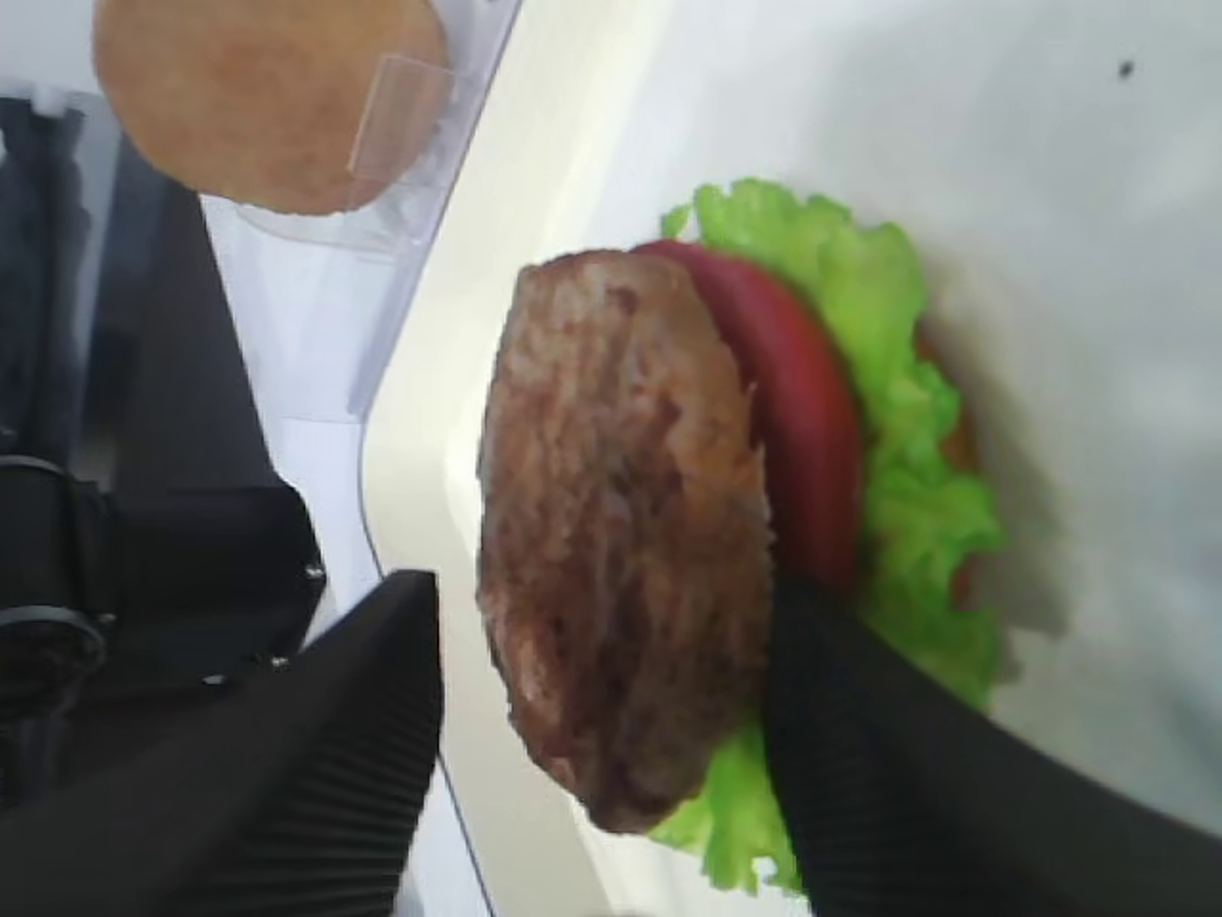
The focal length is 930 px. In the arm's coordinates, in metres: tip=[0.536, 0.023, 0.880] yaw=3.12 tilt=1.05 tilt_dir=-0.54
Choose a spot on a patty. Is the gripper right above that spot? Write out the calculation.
Patty: at (621, 633)
Where the gripper would land: (636, 618)
Gap right in the image: about -0.003 m
Gap up in the image: about -0.002 m
Image right, in the arm's axes = (cos(yaw), sin(yaw)) = (cos(3.12), sin(3.12)) = (-1.000, 0.022)
Image up, in the arm's axes = (-sin(yaw), cos(yaw)) = (-0.022, -1.000)
Move = gap right * image right + gap up * image up = -0.003 * (-1.000, 0.022) + (-0.002) * (-0.022, -1.000) = (0.003, 0.002) m
Goal = tip + move = (0.536, 0.023) + (0.003, 0.002) = (0.539, 0.025) m
Distance to move = sqrt(0.003^2 + 0.002^2) = 0.004 m
Lined up (within 0.02 m)? 0.004 < 0.02, so yes
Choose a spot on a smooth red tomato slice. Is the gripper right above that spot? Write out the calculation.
Smooth red tomato slice: at (802, 430)
Where the gripper would land: (636, 618)
Gap right in the image: about 0.009 m
Gap up in the image: about 0.025 m
Image right, in the arm's axes = (cos(yaw), sin(yaw)) = (cos(3.12), sin(3.12)) = (-1.000, 0.022)
Image up, in the arm's axes = (-sin(yaw), cos(yaw)) = (-0.022, -1.000)
Move = gap right * image right + gap up * image up = 0.009 * (-1.000, 0.022) + 0.025 * (-0.022, -1.000) = (-0.010, -0.025) m
Goal = tip + move = (0.536, 0.023) + (-0.010, -0.025) = (0.526, -0.002) m
Distance to move = sqrt((-0.010)^2 + (-0.025)^2) = 0.027 m
Lined up (within 0.02 m)? 0.027 >= 0.02, so no
